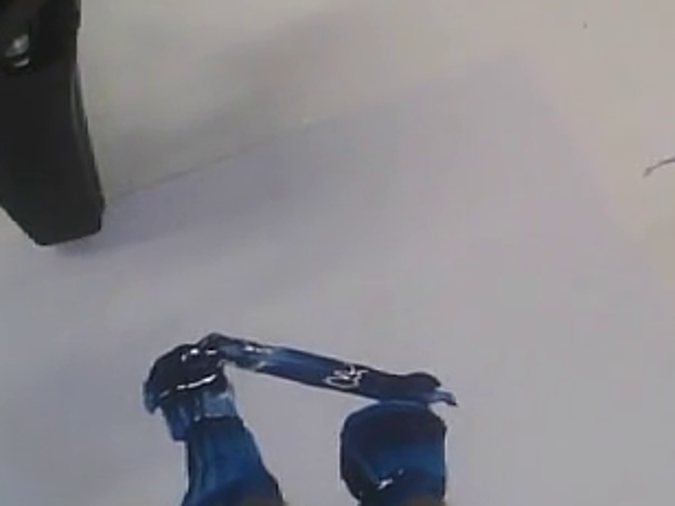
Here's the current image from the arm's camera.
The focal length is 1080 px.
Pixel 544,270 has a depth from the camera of fourteen inches.
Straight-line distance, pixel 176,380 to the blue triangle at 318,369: two inches.
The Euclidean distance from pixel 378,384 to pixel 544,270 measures three inches.
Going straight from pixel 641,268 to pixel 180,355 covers six inches.
